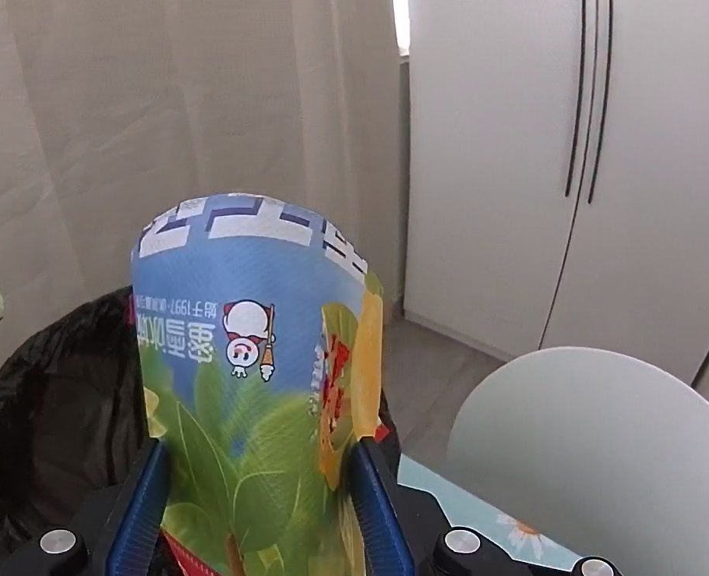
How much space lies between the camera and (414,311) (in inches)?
66.13

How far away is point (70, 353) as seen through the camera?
289 mm

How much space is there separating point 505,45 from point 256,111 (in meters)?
0.659

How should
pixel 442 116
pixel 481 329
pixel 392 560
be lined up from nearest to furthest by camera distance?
pixel 392 560
pixel 442 116
pixel 481 329

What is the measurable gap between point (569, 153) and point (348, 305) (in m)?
1.174

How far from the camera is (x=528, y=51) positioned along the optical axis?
1.012 m

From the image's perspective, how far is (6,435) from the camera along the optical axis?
0.749ft

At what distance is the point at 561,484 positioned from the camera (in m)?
0.431

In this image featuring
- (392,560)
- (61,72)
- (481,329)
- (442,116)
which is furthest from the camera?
(481,329)

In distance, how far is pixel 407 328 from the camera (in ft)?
5.551

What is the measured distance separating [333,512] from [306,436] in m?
0.022

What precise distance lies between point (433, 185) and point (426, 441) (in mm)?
727

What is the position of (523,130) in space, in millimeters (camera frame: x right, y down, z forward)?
(443, -400, 1131)

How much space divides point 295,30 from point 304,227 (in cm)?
86.9

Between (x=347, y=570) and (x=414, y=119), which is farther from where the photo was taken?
(x=414, y=119)

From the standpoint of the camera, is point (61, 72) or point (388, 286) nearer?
point (61, 72)

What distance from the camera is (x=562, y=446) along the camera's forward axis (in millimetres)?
435

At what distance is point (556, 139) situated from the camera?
3.573ft

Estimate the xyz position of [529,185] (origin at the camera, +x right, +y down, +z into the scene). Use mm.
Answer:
(472, -274, 1198)

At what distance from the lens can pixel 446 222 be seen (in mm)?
1419

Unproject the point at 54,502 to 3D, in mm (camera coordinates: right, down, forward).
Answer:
(-203, 148, 259)

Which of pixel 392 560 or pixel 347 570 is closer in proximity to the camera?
pixel 392 560

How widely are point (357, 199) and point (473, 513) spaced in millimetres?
931
